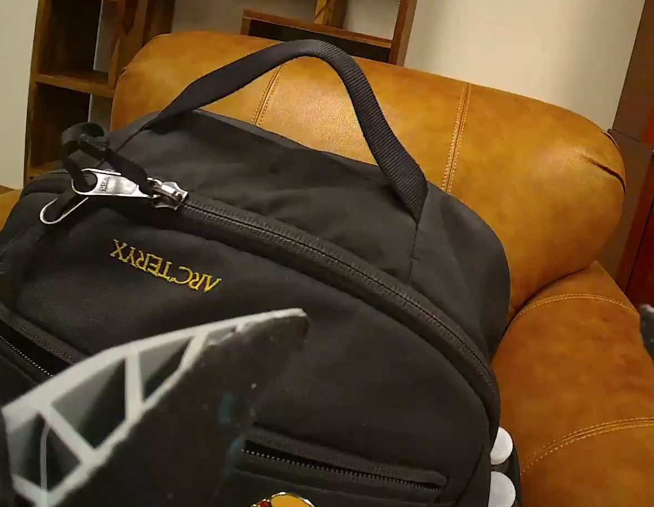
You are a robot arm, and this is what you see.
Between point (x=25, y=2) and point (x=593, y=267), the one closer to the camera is point (x=593, y=267).
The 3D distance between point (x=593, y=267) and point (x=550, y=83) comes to 39.9 in.
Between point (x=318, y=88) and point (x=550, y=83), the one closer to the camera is point (x=318, y=88).
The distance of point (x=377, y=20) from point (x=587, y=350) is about 56.0 in.
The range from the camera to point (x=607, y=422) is 18.8 in.
